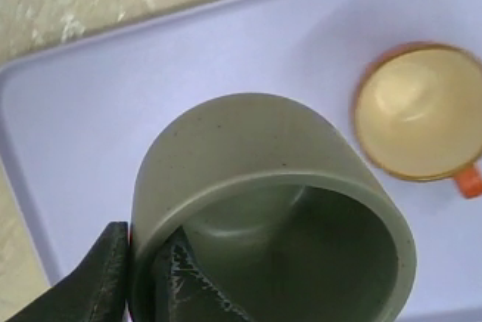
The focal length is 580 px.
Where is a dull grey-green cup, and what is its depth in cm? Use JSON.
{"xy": [291, 222], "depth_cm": 17.3}
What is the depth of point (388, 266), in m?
0.135
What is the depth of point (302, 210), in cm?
17.1
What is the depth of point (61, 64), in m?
0.343
